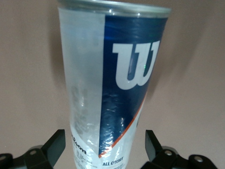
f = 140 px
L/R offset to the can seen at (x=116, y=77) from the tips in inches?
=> My estimate is 0.5 inches right.
